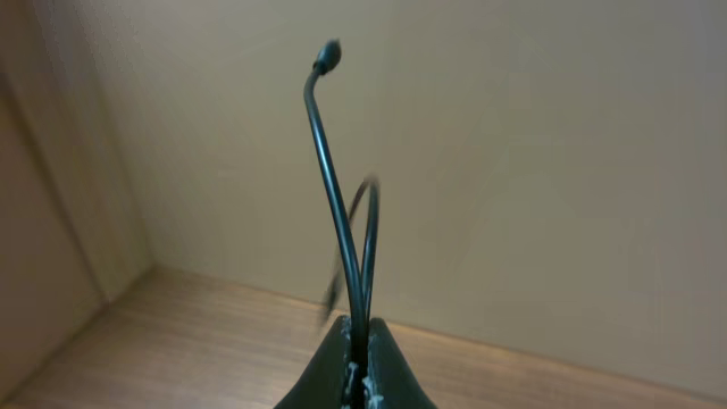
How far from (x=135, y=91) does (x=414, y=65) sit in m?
0.393

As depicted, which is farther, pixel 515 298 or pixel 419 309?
pixel 419 309

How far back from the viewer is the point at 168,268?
0.721m

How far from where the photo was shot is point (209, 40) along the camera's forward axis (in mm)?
446

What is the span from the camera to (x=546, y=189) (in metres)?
0.441

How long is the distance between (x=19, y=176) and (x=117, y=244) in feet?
0.652

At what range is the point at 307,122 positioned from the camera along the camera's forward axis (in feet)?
1.552

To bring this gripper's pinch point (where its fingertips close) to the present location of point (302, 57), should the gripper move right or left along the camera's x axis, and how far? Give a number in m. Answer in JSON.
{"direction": "left", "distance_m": 0.071}

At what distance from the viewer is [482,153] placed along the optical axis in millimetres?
437

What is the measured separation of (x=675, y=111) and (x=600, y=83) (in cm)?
7.8

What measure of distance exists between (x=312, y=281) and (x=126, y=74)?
1.360 feet

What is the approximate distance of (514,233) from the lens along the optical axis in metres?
0.486

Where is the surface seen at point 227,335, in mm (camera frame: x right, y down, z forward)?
(-223, 212, 600)

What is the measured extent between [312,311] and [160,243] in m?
0.316

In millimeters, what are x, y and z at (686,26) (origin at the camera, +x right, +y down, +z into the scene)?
(286, -159, 324)

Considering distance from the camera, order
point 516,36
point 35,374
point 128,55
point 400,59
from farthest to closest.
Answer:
point 35,374, point 128,55, point 400,59, point 516,36

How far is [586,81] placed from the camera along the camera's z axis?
0.367m

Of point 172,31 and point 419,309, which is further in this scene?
point 419,309

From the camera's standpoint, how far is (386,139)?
1.502ft

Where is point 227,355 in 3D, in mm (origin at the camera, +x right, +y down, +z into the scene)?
(-212, 232, 570)

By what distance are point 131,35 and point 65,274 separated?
36.7 cm

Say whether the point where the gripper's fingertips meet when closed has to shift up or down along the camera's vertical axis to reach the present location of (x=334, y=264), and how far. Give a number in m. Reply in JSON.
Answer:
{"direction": "down", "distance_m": 0.061}

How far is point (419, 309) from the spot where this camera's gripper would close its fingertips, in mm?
536

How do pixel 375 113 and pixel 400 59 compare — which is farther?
pixel 375 113

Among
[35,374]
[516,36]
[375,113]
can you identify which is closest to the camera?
[516,36]

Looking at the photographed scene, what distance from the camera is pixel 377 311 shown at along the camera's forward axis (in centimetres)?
63.5

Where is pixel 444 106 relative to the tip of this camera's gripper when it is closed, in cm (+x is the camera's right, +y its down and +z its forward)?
(9.2, -14.6, 32.2)
